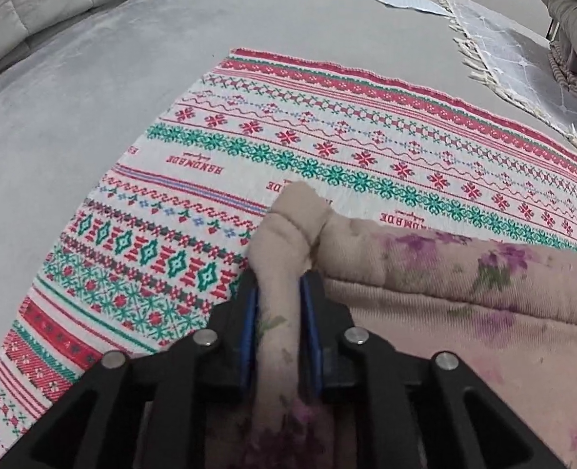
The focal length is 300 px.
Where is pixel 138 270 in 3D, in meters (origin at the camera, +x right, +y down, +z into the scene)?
(-0.079, 0.020, 0.144)

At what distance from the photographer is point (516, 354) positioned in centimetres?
10.7

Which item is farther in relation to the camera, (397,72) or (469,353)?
(397,72)

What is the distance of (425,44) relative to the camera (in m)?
0.35

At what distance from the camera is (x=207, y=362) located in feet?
0.24

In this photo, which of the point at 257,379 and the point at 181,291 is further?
the point at 181,291

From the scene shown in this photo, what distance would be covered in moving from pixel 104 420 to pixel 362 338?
0.07 metres

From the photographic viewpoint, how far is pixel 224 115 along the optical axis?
21.3 cm

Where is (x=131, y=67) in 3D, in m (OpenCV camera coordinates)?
(-0.173, -0.181, 0.259)

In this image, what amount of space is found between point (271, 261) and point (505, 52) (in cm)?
65.6

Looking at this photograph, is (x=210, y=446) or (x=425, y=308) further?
(x=425, y=308)

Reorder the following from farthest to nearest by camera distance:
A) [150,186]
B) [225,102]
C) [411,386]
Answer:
[225,102], [150,186], [411,386]

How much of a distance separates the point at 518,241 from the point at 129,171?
10.27 inches

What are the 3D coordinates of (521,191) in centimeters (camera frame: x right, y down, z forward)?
(17.3, -2.8, 17.1)

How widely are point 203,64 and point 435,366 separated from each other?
0.31m

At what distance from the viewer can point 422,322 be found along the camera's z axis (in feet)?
0.38

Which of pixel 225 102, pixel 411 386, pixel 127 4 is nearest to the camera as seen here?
pixel 411 386

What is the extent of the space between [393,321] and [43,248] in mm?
208

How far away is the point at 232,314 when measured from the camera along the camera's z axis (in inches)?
3.65

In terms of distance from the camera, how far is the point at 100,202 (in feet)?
0.55

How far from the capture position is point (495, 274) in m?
0.12

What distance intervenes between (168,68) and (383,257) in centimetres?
27.8

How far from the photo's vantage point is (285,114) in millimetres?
212
